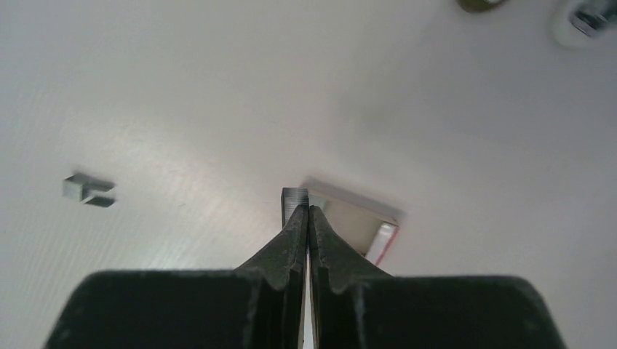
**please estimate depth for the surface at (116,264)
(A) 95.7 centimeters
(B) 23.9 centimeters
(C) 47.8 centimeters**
B

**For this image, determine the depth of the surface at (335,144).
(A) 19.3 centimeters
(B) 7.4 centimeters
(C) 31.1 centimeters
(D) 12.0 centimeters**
A

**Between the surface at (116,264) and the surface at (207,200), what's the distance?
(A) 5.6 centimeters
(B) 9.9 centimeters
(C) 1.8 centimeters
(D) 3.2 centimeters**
B

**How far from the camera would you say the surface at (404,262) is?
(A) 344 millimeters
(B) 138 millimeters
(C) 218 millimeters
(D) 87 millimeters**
C

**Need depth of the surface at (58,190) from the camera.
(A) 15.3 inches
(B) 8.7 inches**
B

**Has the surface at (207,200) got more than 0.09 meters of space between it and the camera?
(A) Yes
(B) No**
A

